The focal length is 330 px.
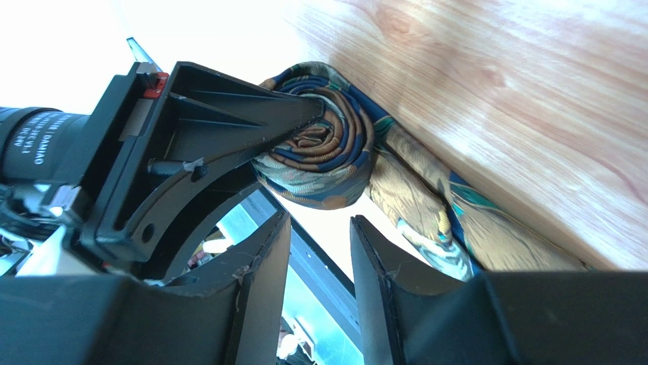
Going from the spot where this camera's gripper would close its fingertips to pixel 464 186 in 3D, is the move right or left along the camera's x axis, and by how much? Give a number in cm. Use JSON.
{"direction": "right", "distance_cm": 6.7}

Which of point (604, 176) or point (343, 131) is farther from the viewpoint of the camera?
point (343, 131)

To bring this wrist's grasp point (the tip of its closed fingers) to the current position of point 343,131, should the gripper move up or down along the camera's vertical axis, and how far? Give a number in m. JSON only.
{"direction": "up", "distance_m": 0.044}

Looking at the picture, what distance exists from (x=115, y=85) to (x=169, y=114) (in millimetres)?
28

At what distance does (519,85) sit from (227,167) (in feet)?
0.413

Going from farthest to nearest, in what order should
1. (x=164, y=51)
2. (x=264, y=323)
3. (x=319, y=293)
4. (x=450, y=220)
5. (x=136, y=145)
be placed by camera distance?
(x=164, y=51), (x=319, y=293), (x=450, y=220), (x=136, y=145), (x=264, y=323)

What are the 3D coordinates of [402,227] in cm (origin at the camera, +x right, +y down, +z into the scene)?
(5.1, 2.9, 20.4)

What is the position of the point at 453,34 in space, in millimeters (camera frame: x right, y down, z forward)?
(49, -54, 120)

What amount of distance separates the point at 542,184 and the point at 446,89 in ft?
0.169

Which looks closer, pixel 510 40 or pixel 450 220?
pixel 510 40

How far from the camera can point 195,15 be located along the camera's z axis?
0.322 meters

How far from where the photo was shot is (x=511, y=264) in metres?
0.149

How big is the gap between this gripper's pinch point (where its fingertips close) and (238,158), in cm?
5.0

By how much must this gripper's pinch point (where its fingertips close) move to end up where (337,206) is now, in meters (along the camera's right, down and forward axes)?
(0.010, -0.003, 0.034)

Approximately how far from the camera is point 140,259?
135 millimetres

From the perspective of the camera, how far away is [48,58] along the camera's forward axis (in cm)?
66.5

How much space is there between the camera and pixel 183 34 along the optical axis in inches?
15.07

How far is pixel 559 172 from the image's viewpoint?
114 mm

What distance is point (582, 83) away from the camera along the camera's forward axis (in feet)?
0.314

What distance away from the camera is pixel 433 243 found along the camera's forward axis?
0.593 ft

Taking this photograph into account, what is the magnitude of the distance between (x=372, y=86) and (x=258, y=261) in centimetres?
11.6

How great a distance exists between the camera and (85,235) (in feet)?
0.382

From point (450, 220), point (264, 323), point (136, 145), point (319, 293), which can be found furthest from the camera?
point (319, 293)

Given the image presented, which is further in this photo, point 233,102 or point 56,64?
point 56,64

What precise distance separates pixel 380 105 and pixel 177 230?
124 mm

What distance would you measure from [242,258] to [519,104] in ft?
0.347

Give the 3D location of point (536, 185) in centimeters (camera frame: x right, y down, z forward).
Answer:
(8.3, 0.1, 12.3)
